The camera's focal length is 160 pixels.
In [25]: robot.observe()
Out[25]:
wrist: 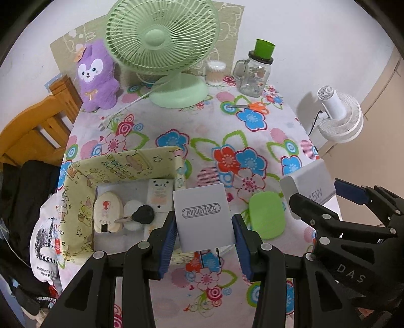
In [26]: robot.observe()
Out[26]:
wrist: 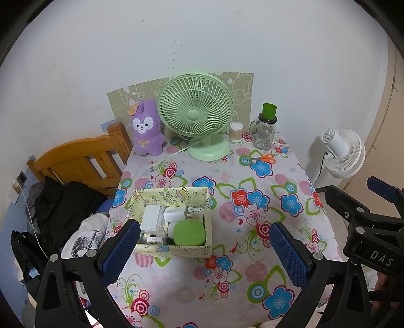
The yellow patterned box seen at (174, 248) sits 27.8 cm from the camera.
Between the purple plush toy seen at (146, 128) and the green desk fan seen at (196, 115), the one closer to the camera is the green desk fan.
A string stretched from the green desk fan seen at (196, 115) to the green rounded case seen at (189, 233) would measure 29.9 cm.
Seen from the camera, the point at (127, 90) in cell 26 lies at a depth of 49.8 cm.
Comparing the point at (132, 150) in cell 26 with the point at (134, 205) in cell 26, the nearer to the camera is the point at (134, 205) in cell 26.
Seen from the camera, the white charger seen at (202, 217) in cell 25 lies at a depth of 10.4 cm.
